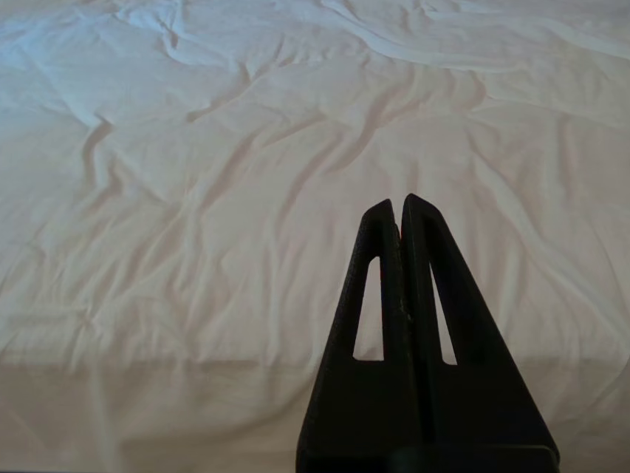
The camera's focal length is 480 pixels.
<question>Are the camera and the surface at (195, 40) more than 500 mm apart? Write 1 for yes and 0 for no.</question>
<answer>1</answer>
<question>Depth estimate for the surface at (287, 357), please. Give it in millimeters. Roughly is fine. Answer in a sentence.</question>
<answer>Measured from the camera, the surface at (287, 357) is 368 mm away.</answer>
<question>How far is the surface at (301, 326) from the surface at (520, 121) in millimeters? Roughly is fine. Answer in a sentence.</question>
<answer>The Euclidean distance from the surface at (301, 326) to the surface at (520, 121) measures 343 mm.</answer>
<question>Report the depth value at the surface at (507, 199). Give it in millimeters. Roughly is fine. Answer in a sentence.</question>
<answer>The distance from the camera to the surface at (507, 199) is 421 mm.</answer>
